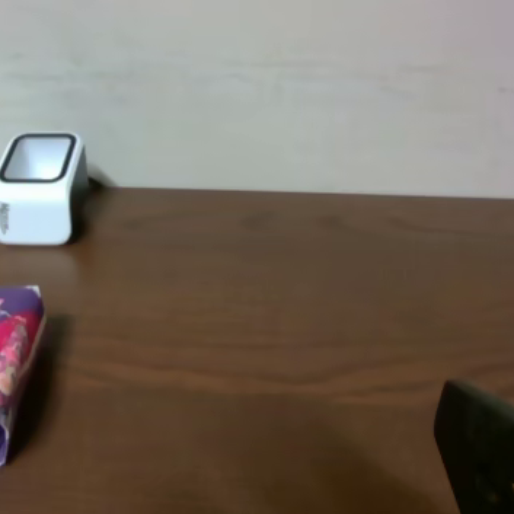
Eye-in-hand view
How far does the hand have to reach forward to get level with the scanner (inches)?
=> 15.2
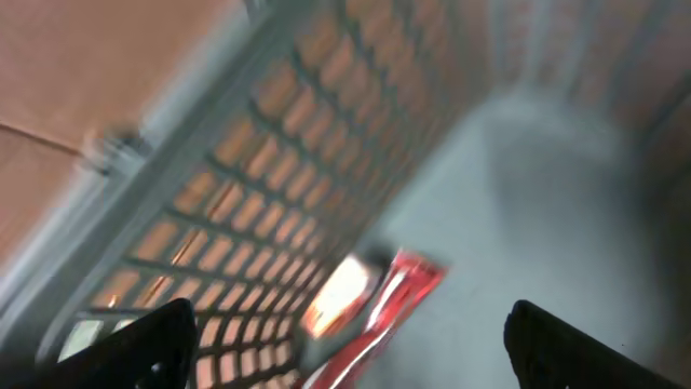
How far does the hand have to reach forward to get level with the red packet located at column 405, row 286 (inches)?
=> 7.2
